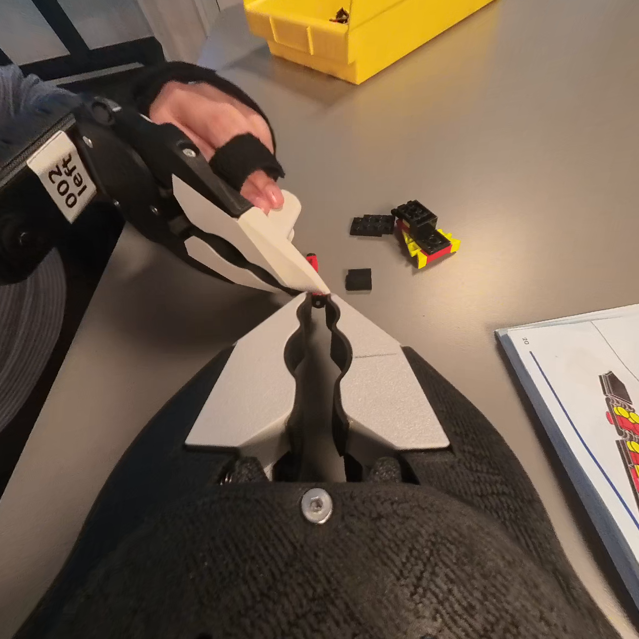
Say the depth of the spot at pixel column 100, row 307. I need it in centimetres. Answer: 21.7
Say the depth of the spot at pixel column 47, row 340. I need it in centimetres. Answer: 26.4
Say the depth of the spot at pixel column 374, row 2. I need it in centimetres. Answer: 25.6
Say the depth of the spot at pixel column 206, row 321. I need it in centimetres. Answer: 19.4
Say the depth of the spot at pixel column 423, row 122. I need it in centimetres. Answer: 26.1
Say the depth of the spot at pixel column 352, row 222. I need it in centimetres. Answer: 21.6
